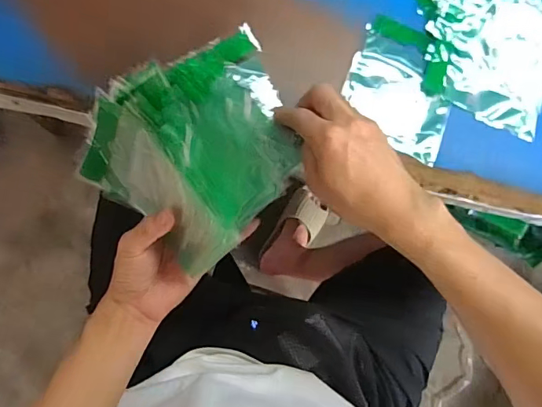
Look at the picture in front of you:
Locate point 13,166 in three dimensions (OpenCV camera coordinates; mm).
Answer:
(-599, -85, 1074)

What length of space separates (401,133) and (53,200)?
89.1 centimetres

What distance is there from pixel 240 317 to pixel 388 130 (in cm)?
32.3

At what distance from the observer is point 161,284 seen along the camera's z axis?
0.438m

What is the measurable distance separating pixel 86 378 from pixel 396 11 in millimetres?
471

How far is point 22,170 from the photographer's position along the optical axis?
1.074m

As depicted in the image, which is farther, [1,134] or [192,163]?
[1,134]

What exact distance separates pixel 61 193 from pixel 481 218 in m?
0.910

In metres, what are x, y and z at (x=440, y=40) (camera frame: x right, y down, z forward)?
(0.174, -0.167, 0.473)

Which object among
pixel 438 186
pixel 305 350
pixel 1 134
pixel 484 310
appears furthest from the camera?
pixel 1 134

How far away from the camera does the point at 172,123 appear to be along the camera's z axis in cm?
37.2

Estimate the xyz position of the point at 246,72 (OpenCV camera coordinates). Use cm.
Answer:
(-2.3, -12.4, 43.6)

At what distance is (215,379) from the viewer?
475 millimetres

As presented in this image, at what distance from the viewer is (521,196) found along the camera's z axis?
0.469 m

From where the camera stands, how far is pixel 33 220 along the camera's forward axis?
108.4 centimetres

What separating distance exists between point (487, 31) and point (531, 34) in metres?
0.049

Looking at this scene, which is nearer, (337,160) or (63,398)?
(337,160)

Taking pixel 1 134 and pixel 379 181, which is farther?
pixel 1 134

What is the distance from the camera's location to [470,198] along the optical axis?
480 mm

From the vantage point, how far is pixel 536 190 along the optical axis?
482 mm

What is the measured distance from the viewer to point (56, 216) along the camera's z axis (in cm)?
108.6

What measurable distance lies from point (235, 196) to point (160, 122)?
0.085 metres

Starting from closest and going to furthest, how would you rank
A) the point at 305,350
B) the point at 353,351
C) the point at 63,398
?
the point at 63,398 → the point at 305,350 → the point at 353,351
